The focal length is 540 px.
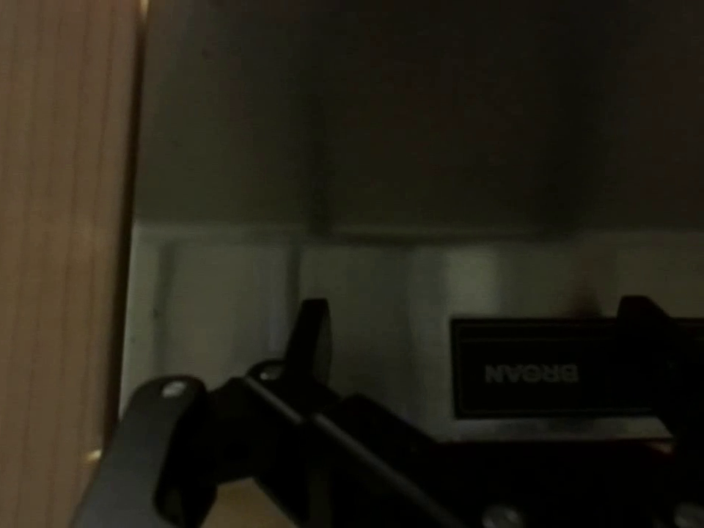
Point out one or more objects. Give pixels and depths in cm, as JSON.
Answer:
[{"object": "BROAN strip", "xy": [524, 400], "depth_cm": 16.1}]

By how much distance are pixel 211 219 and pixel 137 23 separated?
77 mm

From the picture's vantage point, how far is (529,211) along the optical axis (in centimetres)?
17.2

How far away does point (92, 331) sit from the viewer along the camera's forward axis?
0.162m

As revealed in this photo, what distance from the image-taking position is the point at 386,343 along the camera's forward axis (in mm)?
162

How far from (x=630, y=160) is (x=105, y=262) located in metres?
0.168

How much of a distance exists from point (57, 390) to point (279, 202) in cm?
8.3

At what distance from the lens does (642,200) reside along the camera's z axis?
0.173 metres

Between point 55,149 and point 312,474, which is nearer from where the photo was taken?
point 312,474

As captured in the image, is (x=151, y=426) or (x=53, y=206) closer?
(x=151, y=426)

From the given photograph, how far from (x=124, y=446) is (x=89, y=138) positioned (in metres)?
0.118

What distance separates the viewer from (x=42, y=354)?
15.9 centimetres

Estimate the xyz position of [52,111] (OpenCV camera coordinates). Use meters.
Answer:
(-0.096, -0.049, 0.177)

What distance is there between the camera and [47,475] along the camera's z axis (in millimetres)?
152

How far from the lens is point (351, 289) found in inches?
6.52

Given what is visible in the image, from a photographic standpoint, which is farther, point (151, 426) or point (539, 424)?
point (539, 424)

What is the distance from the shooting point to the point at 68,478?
0.152 meters

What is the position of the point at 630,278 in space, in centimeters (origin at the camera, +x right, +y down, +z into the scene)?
(9.0, 0.5, 17.1)
